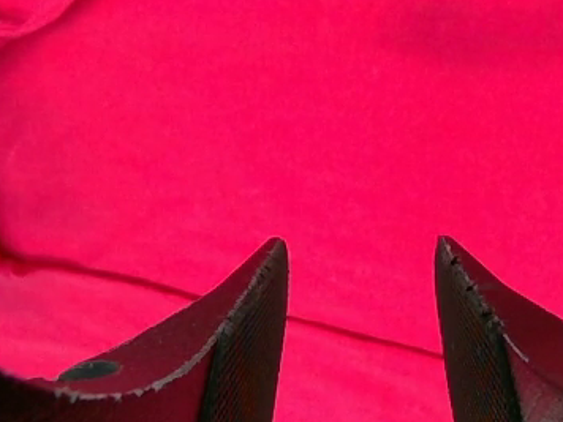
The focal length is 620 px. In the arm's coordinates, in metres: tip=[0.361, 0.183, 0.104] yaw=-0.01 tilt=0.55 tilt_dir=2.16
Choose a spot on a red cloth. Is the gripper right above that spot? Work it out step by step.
Red cloth: at (536, 15)
Going straight down, the gripper lands at: (448, 110)
Gap right in the image ≈ 0.028 m
Gap up in the image ≈ 0.037 m
Image right, in the arm's axes = (cos(yaw), sin(yaw)) = (cos(-0.01), sin(-0.01)) = (1.000, -0.010)
Image up, in the arm's axes = (-sin(yaw), cos(yaw)) = (0.010, 1.000)
Move = gap right × image right + gap up × image up = 0.028 × (1.000, -0.010) + 0.037 × (0.010, 1.000) = (0.028, 0.037) m
Goal = tip + move = (0.361, 0.183) + (0.028, 0.037) = (0.389, 0.220) m
Distance to move = √(0.028² + 0.037²) = 0.046 m
Lined up (within 0.02 m)? 0.046 ≥ 0.02, so no
